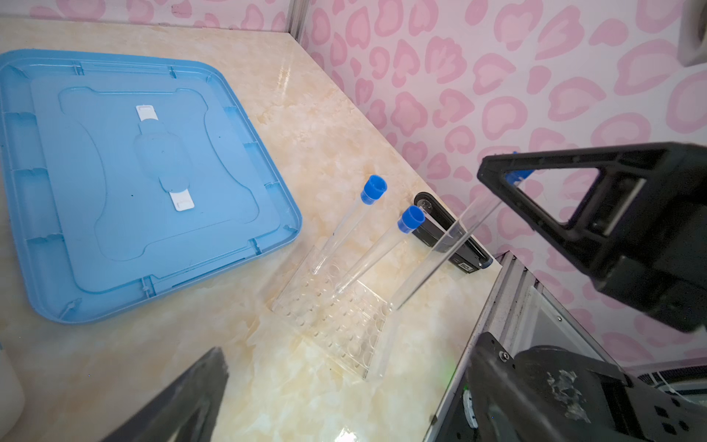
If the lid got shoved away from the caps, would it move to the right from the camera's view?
no
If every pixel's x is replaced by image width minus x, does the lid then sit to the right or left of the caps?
right
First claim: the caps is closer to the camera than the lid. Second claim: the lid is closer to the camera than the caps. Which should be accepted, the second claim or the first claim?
the first claim
